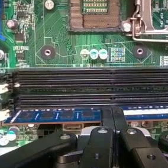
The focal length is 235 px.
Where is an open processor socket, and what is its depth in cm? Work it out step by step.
Location: (96, 4)
Opposite edges: (70, 5), (119, 5)
Span in the image = 119 - 70 = 49 px
Real span ≈ 3.9 cm
Distance = focal length × real span / span in the image = 235 × 3.9 / 49 = 18.7 cm
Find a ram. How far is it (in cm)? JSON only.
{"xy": [54, 115], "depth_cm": 17.9}
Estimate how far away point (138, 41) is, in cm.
19.1
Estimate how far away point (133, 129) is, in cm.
12.3
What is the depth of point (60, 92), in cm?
18.8
